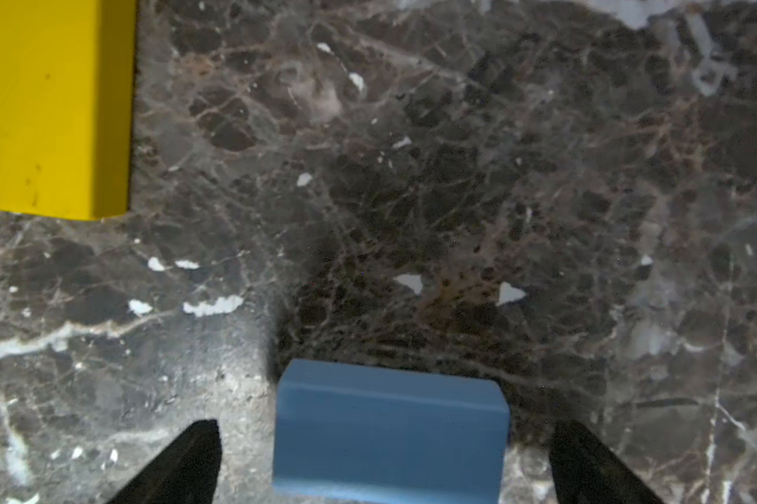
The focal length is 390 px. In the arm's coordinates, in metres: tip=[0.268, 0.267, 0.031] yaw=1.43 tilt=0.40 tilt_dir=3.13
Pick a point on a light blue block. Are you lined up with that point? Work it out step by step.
Light blue block: at (386, 436)
Spot straight below the gripper: (385, 427)
Offset right in the image ≈ 0.000 m
Offset up in the image ≈ -0.002 m
Image right, in the arm's axes = (cos(yaw), sin(yaw)) = (cos(1.43), sin(1.43)) = (0.140, 0.990)
Image up, in the arm's axes = (-sin(yaw), cos(yaw)) = (-0.990, 0.140)
Move = offset right × image right + offset up × image up = 0.000 × (0.140, 0.990) + (-0.002) × (-0.990, 0.140) = (0.002, 0.000) m
Target = tip + move = (0.268, 0.267) + (0.002, 0.000) = (0.270, 0.267) m
Distance to move = √(0.002² + 0.000²) = 0.002 m
Lined up (within 0.02 m)? 0.002 < 0.02, so yes
